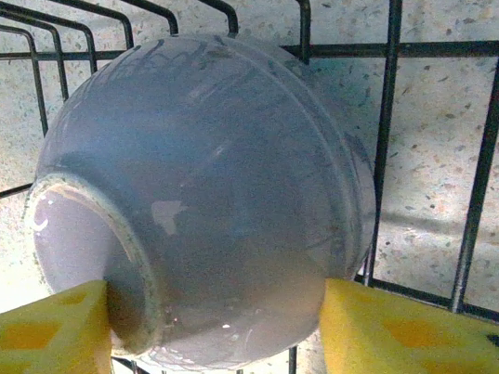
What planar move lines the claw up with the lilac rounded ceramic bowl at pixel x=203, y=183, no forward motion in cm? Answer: left: 0.4 centimeters, then up: 3.5 centimeters
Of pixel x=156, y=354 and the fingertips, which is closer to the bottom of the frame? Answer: pixel x=156, y=354
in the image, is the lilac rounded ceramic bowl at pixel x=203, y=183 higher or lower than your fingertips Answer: higher
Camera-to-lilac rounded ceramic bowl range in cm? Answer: approximately 7.7 centimeters
